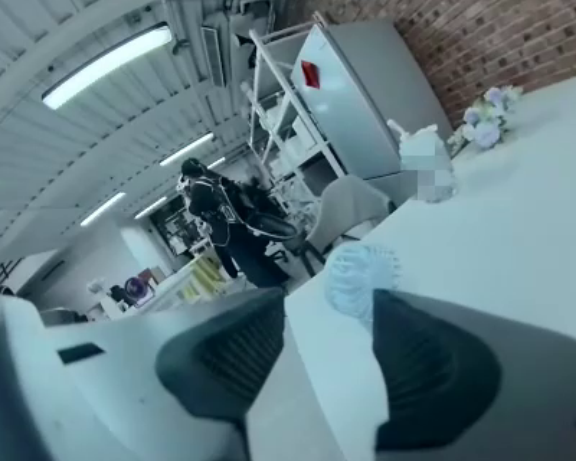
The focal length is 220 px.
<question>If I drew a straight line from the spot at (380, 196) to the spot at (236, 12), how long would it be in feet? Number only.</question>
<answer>7.7</answer>
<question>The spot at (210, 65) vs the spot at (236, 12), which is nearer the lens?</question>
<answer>spot at (236, 12)</answer>
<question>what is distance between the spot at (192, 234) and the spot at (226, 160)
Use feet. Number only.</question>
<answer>5.9</answer>
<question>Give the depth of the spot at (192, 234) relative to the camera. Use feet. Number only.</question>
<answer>15.9</answer>
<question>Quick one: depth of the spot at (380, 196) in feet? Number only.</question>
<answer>3.2</answer>
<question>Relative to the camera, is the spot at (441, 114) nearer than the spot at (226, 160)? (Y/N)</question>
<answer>Y.</answer>
